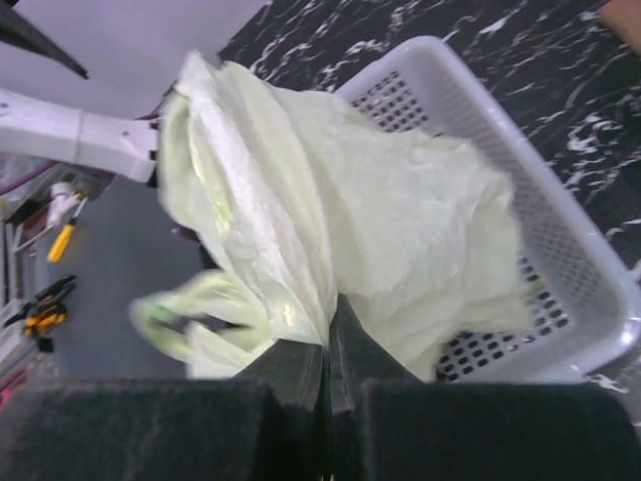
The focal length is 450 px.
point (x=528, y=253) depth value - 16.5 inches
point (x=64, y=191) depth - 37.0 inches
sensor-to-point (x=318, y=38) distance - 27.1 inches
